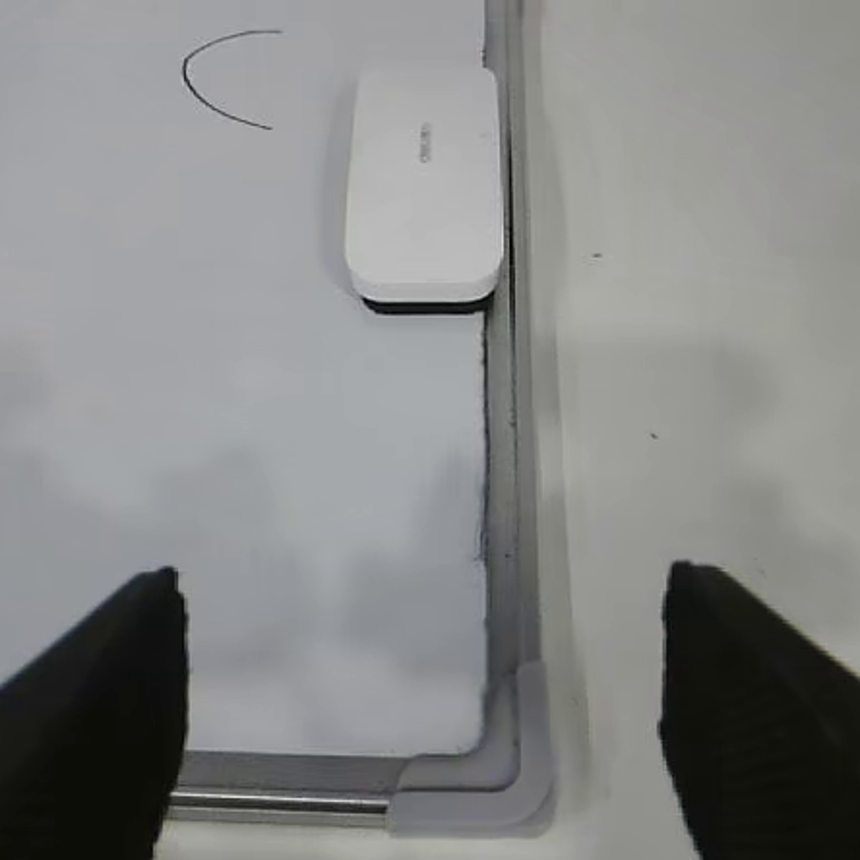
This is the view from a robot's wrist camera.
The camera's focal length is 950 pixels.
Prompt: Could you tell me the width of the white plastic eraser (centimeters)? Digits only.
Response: 6.4

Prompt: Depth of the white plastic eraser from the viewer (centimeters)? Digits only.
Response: 38.2

